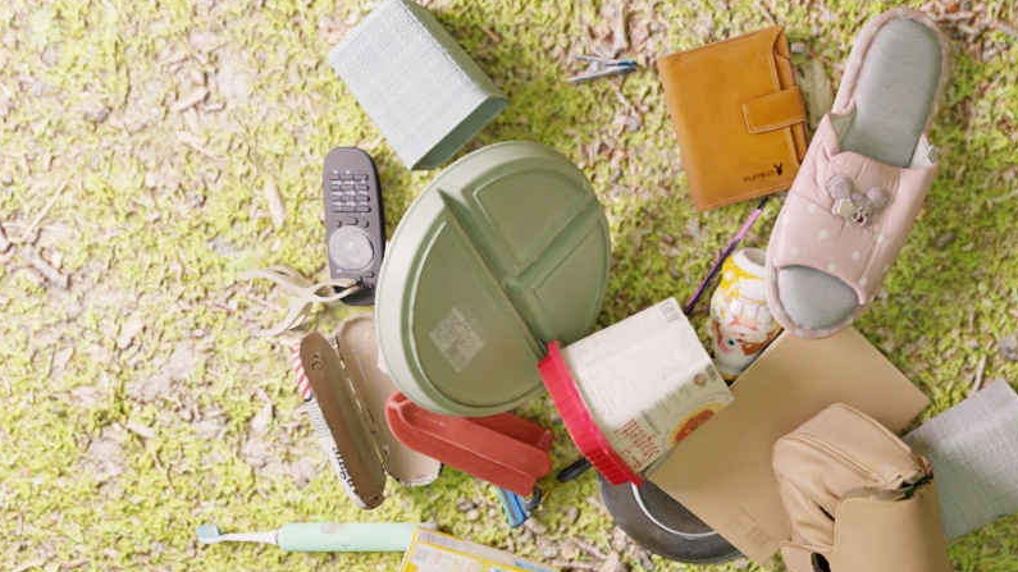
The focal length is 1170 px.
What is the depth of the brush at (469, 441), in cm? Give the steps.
Edges: (385, 403), (552, 470)
Actual size across the view ≈ 15.2 cm
Size in the image = sqrt((552 - 385)^2 + (470 - 403)^2) = 180 px
Depth = focal length * actual size / size in the image = 1170 * 15.2 / 180 = 98.8 cm
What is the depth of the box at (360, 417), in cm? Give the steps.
Edges: (305, 334), (382, 501)
Actual size across the view ≈ 15.8 cm
Size in the image = sqrt((382 - 305)^2 + (501 - 334)^2) = 184 px
Depth = focal length * actual size / size in the image = 1170 * 15.8 / 184 = 100.5 cm
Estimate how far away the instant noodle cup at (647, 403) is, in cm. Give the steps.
Edges: (552, 342), (637, 484)
Actual size across the view ≈ 13.5 cm
Size in the image = sqrt((637 - 552)^2 + (484 - 342)^2) = 165 px
Depth = focal length * actual size / size in the image = 1170 * 13.5 / 165 = 95.7 cm
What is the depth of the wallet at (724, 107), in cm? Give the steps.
Edges: (723, 40), (764, 196)
Actual size across the view ≈ 13.3 cm
Size in the image = sqrt((764 - 723)^2 + (196 - 40)^2) = 161 px
Depth = focal length * actual size / size in the image = 1170 * 13.3 / 161 = 96.7 cm
